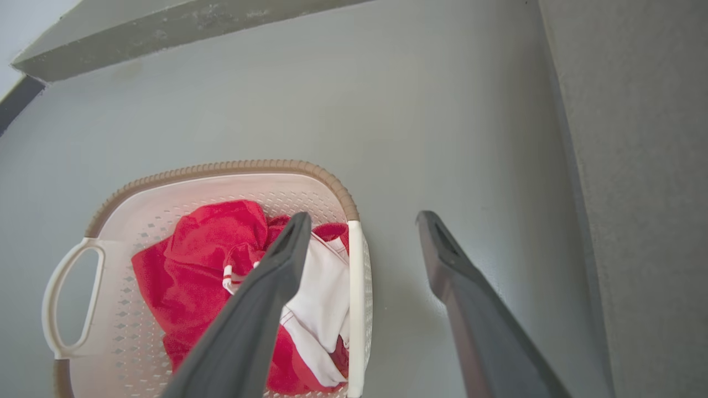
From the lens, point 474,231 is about 29.6 cm away.
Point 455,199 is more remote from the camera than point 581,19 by 10.2 cm.
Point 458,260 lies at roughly 8.2 cm from the camera.
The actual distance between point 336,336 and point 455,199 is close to 19.1 cm.
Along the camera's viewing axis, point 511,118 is 30.9 cm out.
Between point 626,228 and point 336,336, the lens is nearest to point 626,228.
